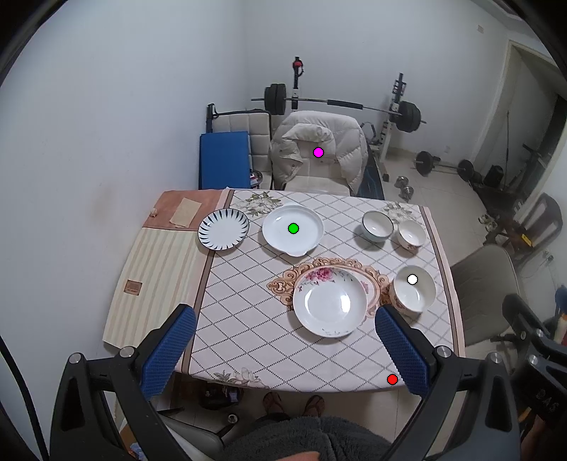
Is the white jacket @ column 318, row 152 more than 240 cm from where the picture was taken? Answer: nope
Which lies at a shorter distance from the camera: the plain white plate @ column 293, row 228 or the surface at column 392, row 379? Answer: surface at column 392, row 379
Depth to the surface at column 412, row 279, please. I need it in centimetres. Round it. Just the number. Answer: 58
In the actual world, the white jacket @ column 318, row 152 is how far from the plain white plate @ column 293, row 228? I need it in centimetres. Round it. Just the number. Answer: 70
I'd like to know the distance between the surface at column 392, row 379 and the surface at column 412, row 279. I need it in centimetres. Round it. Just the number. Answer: 30
